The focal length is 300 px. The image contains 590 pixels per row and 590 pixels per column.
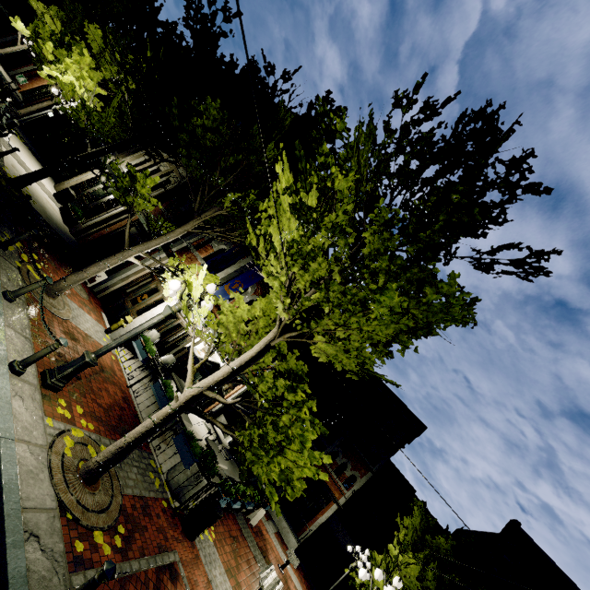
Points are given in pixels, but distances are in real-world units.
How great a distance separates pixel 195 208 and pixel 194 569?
941 cm

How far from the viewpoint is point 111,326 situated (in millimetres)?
10469

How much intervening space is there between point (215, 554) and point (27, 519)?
20.3 feet

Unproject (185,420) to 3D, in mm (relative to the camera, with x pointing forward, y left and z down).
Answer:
(9633, 3567, 4109)

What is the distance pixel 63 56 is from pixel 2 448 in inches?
752

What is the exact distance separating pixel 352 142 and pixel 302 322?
43.6ft

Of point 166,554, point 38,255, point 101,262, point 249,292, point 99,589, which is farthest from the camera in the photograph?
point 249,292

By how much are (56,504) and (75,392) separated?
277 centimetres

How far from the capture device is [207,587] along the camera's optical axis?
6.76m

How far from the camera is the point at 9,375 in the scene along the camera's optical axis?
4910mm

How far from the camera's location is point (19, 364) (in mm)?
5070

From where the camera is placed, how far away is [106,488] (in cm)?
547

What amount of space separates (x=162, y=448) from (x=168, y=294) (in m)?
4.80

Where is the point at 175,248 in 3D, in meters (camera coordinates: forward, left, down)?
(13.20, 5.34, -2.08)

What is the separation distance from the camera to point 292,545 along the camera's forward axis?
17.8 meters

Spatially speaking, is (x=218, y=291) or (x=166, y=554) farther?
(x=218, y=291)

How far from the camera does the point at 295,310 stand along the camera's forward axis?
16.8 ft

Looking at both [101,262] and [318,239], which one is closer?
[318,239]

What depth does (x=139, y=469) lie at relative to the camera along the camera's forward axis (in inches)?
276

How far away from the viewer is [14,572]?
3.21m

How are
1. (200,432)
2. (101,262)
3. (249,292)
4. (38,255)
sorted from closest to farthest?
(101,262)
(38,255)
(249,292)
(200,432)

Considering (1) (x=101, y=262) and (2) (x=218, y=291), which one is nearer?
(1) (x=101, y=262)

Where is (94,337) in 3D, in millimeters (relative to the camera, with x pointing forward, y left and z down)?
(9242, 6282, 1343)
